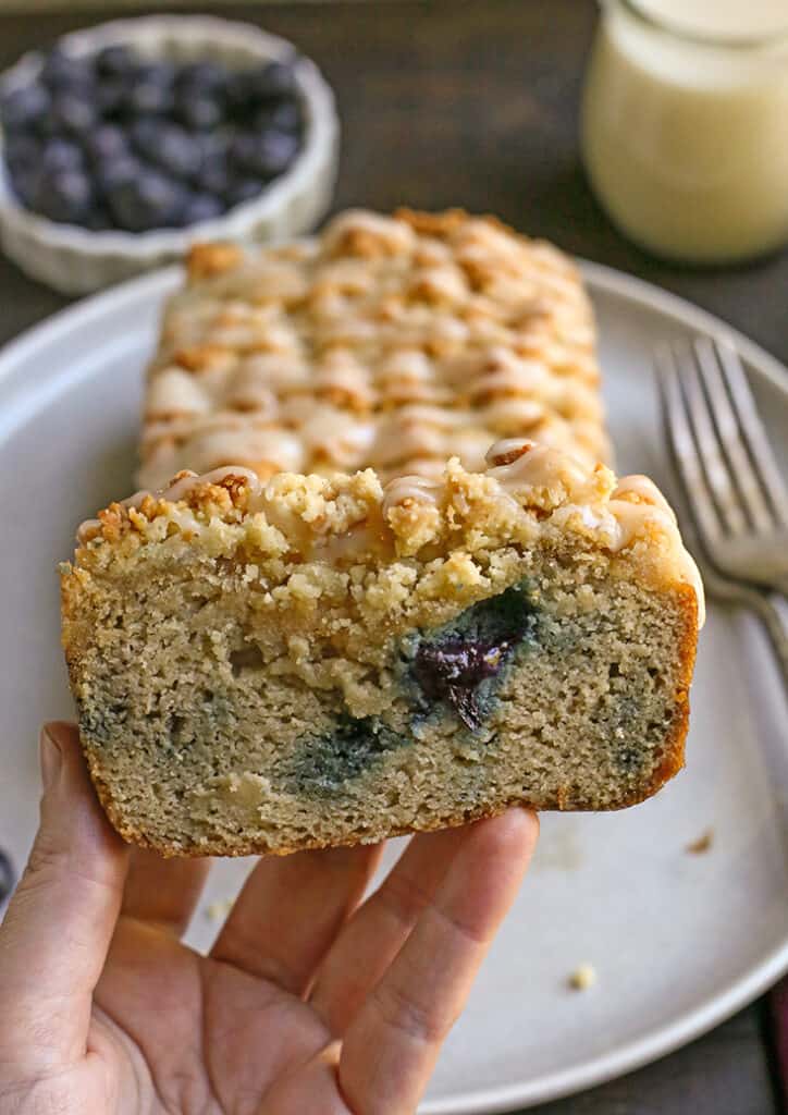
<question>For a 30 mm opening, is the fresh blueberry at (146, 201) narrow enough? Reply YES or NO.</question>
<answer>YES</answer>
<question>longest dimension the slice of blueberry bread at (378, 650)
(in mm)</question>
<answer>That's around 95 mm.</answer>
<question>Report the depth value at the fresh blueberry at (146, 201). (in mm)</question>
<answer>Roughly 480 mm.</answer>
<question>Give the depth of the slice of blueberry bread at (378, 650) relative to the camera. (in mm)</question>
<answer>Roughly 303 mm from the viewpoint.</answer>
